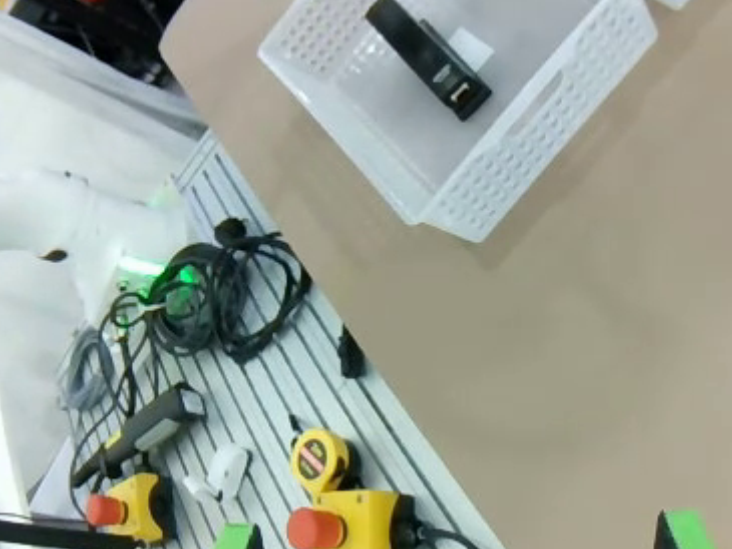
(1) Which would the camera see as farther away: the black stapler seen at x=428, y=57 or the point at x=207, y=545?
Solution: the point at x=207, y=545
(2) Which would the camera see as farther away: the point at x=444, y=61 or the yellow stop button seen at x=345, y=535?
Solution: the yellow stop button seen at x=345, y=535
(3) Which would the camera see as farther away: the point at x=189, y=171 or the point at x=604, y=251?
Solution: the point at x=189, y=171
